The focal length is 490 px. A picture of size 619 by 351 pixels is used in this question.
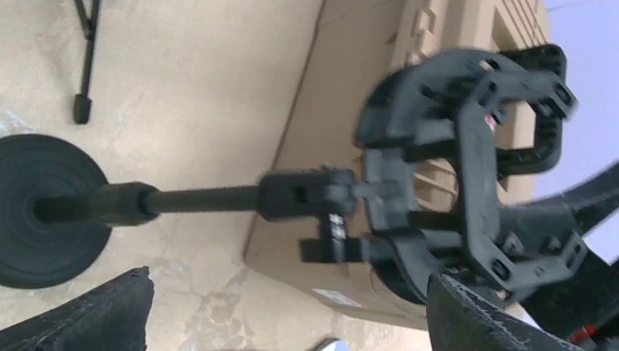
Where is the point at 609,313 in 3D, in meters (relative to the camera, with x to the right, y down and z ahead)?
(0.136, 0.062, 0.216)

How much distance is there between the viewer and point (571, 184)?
0.806m

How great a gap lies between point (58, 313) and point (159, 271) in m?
0.335

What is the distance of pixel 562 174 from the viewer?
0.816 meters

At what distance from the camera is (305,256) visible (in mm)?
189

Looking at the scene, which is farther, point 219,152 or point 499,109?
point 219,152

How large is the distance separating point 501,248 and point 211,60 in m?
0.368

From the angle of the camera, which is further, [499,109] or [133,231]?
[133,231]

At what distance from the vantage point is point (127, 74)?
41.9 cm

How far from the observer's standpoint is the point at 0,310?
13.01 inches

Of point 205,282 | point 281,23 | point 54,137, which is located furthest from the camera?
point 281,23

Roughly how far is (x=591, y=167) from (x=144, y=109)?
2.301 feet

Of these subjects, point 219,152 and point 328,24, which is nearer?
point 219,152

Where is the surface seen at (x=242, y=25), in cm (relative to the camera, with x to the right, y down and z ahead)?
(-7.0, -15.7, 52.4)

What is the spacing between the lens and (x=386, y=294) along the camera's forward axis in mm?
364

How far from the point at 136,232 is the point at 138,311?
0.972 feet

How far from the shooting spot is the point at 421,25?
1.464 ft

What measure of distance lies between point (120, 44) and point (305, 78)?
0.724 ft

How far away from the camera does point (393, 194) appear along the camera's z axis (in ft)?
0.608

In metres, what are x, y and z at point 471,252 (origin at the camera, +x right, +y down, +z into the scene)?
(0.057, 0.027, 0.170)

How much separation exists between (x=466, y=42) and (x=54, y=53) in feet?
1.106

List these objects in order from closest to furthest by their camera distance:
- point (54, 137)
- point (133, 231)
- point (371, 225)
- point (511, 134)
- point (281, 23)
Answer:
point (371, 225) < point (54, 137) < point (133, 231) < point (511, 134) < point (281, 23)

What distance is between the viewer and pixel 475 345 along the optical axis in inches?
3.97
